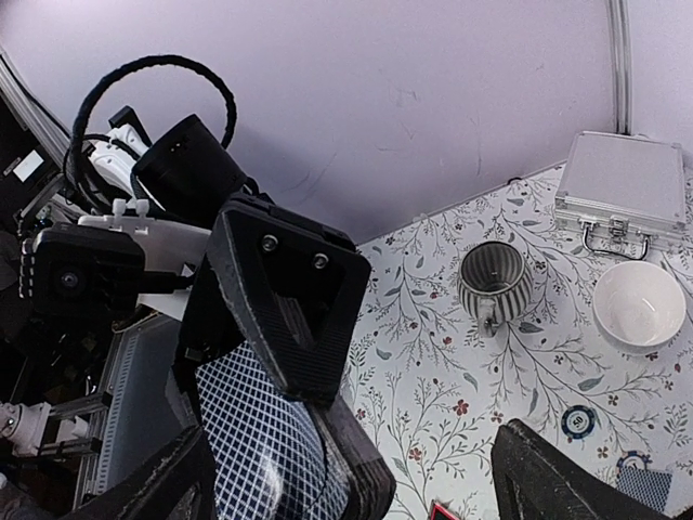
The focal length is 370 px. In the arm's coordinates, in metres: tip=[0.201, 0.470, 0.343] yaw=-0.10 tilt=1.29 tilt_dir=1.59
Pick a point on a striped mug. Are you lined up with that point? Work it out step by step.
Striped mug: at (494, 302)
Spot straight below the gripper: (353, 447)
Error right in the picture ≈ 0.077 m
Error up in the picture ≈ 0.228 m
Picture right, in the arm's axes = (cos(yaw), sin(yaw)) = (cos(-0.10), sin(-0.10)) = (0.995, -0.100)
Picture up, in the arm's axes = (-sin(yaw), cos(yaw)) = (0.100, 0.995)
Move = error right × picture right + error up × picture up = 0.077 × (0.995, -0.100) + 0.228 × (0.100, 0.995) = (0.099, 0.219) m
Target = tip + move = (0.201, 0.470) + (0.099, 0.219) = (0.300, 0.689) m
Distance to move = √(0.099² + 0.219²) = 0.240 m
Lined up (within 0.02 m)? 0.240 ≥ 0.02, so no
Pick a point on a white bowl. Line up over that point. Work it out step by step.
White bowl: at (639, 300)
Spot straight below the gripper: (353, 447)
Error right in the picture ≈ 0.263 m
Error up in the picture ≈ 0.189 m
Picture right, in the arm's axes = (cos(yaw), sin(yaw)) = (cos(-0.10), sin(-0.10)) = (0.995, -0.100)
Picture up, in the arm's axes = (-sin(yaw), cos(yaw)) = (0.100, 0.995)
Move = error right × picture right + error up × picture up = 0.263 × (0.995, -0.100) + 0.189 × (0.100, 0.995) = (0.281, 0.162) m
Target = tip + move = (0.201, 0.470) + (0.281, 0.162) = (0.482, 0.632) m
Distance to move = √(0.281² + 0.162²) = 0.324 m
Lined up already (within 0.02 m)? 0.324 ≥ 0.02, so no
